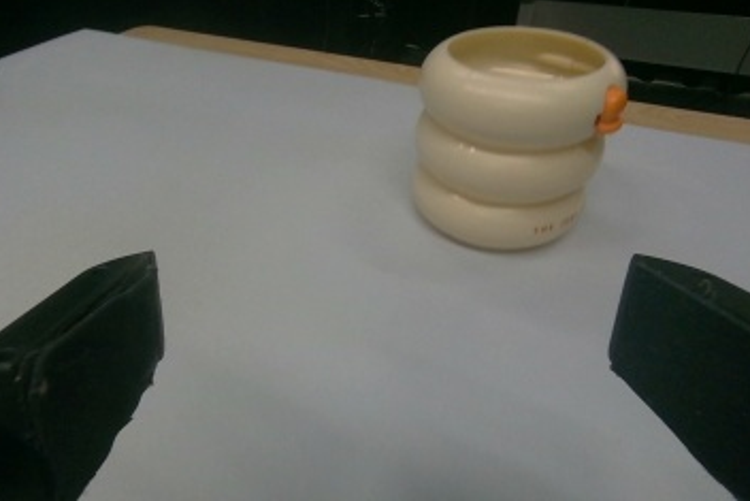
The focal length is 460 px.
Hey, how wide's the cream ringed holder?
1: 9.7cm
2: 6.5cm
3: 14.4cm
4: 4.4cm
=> 1
